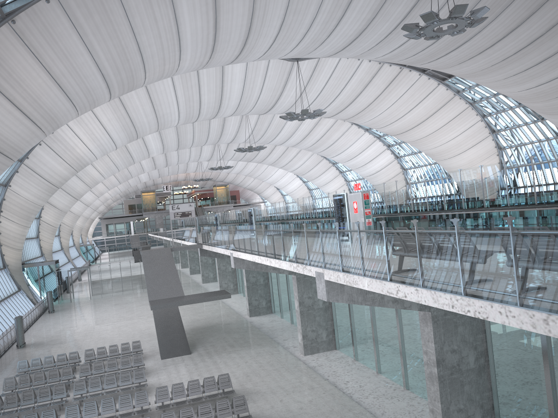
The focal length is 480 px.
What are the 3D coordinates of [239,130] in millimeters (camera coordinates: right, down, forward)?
(-5158, -10210, 63096)

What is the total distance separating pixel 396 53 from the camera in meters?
34.1

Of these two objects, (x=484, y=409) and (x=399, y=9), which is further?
(x=399, y=9)

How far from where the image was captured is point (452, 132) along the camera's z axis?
51458 millimetres

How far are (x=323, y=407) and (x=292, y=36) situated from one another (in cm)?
2139

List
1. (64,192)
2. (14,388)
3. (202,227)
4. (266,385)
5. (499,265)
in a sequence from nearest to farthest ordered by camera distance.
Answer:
(499,265) < (266,385) < (14,388) < (202,227) < (64,192)

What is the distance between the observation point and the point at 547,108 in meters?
38.8

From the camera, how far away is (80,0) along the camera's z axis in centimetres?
2031

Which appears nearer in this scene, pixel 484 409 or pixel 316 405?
pixel 484 409

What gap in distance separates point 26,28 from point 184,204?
13175 millimetres

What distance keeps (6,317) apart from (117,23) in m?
22.5

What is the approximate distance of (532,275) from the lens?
17.7 ft

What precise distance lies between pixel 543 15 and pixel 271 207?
21.6 meters

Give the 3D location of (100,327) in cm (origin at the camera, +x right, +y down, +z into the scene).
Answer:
(-1194, 793, 3234)

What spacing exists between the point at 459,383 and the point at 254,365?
10.4 m

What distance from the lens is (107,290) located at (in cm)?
4679

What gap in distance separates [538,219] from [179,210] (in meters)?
26.3

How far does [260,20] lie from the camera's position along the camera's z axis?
26.2 metres

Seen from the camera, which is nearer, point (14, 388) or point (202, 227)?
point (14, 388)

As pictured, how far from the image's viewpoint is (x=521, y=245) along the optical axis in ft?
18.0

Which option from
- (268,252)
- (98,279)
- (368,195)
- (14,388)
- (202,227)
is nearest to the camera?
(268,252)

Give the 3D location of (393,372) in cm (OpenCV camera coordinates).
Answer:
(411, 584, 1730)

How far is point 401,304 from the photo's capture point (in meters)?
11.8
